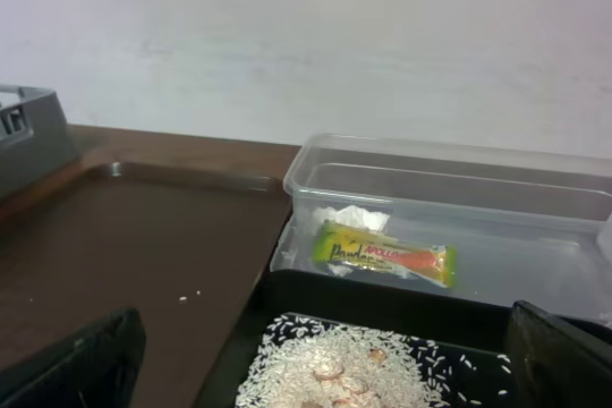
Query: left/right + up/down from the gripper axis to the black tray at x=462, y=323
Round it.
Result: To line the gripper up with the black tray at x=462, y=323 in its own frame, it should move 4 in to the right and 5 in down.
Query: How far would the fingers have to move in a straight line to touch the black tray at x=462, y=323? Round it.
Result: The fingertips are 9 in from the black tray at x=462, y=323.
